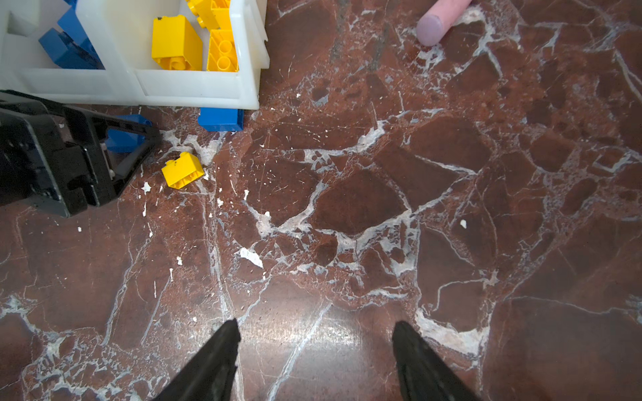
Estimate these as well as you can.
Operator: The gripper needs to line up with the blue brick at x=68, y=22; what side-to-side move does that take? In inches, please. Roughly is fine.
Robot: 9 inches to the left
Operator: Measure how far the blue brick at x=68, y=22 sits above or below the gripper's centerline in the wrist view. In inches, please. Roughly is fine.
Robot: 5 inches up
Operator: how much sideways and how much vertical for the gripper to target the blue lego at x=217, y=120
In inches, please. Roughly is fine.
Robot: 4 inches to the left, then 2 inches up
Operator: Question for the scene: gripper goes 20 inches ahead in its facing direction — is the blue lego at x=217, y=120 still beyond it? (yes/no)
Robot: no
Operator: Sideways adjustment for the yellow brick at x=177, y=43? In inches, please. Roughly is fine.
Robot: 5 inches to the left
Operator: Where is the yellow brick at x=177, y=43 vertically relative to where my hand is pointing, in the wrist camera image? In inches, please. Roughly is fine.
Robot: 5 inches up
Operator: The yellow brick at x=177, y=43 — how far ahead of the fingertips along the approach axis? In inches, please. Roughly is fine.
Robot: 8 inches
